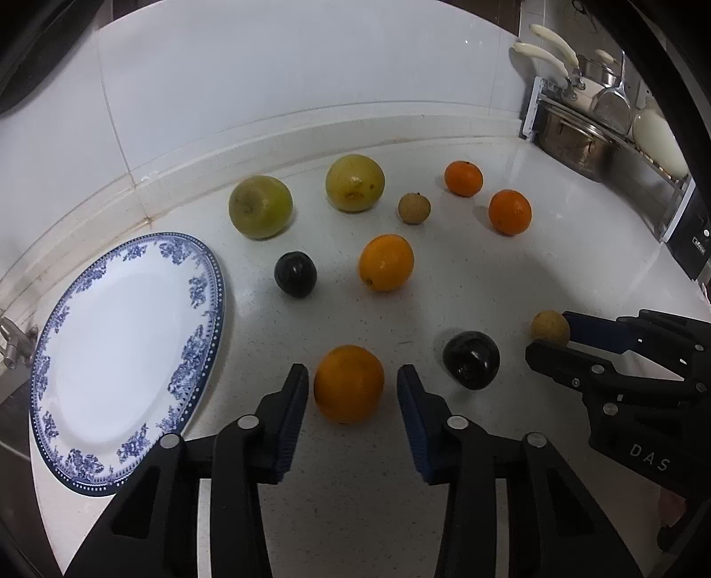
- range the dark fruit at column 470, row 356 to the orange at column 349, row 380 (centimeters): 5.8
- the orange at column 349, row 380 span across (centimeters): 2.8
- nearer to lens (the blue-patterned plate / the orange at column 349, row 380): orange
